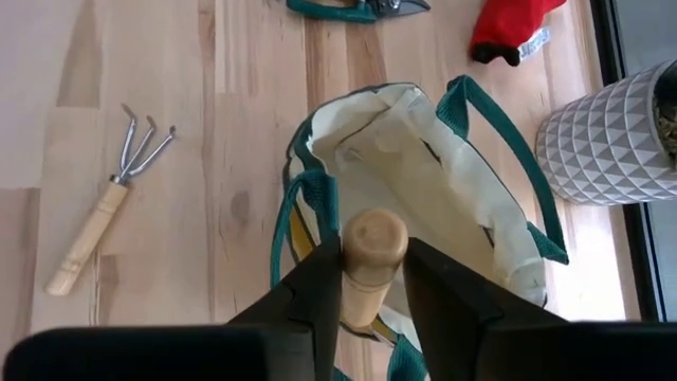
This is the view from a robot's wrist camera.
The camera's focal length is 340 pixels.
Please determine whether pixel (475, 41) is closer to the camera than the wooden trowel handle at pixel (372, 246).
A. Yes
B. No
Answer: B. No
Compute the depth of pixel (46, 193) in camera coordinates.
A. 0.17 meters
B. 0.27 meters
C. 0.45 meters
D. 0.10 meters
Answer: B. 0.27 meters
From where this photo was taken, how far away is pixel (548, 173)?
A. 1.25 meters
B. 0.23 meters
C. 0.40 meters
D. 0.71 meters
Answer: C. 0.40 meters
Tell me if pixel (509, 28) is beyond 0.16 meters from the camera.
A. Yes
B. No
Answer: A. Yes
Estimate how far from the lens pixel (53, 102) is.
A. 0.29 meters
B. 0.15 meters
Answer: A. 0.29 meters
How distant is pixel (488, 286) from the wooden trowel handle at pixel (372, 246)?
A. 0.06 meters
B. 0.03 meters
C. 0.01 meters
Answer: B. 0.03 meters
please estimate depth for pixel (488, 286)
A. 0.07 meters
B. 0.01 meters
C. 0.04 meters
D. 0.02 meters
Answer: A. 0.07 meters
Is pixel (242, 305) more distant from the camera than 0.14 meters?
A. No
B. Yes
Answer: B. Yes
